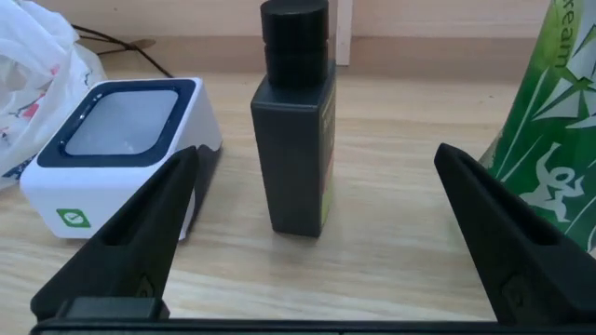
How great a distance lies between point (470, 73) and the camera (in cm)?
35.6

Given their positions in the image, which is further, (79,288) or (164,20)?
(164,20)

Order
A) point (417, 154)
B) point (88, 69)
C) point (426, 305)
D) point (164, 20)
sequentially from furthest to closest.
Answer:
point (164, 20), point (88, 69), point (417, 154), point (426, 305)

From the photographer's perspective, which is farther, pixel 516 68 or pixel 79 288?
pixel 516 68

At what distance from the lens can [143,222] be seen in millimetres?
83

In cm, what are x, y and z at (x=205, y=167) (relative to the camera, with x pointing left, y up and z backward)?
(7.3, 0.2, -24.3)

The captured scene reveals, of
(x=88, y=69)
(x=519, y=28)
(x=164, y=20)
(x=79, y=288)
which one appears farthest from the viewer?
(x=164, y=20)

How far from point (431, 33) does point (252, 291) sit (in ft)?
1.403

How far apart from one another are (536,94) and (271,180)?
13.4 centimetres

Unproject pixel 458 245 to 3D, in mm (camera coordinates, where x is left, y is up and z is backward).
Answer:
(-106, -50, -198)

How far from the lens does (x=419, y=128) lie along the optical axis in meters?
0.287

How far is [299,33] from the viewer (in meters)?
0.132

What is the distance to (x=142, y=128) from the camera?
21.0 cm

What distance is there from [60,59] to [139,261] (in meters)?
0.392

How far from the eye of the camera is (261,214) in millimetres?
227

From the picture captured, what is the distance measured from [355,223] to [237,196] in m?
0.093

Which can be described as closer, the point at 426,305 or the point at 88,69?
the point at 426,305

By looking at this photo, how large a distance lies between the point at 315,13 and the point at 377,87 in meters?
0.237

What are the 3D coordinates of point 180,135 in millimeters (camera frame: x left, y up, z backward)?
(78, 23, -202)

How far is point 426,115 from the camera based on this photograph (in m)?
0.302

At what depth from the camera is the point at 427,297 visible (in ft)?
0.578

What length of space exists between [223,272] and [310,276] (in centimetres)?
5.6

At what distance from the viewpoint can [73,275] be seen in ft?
0.221
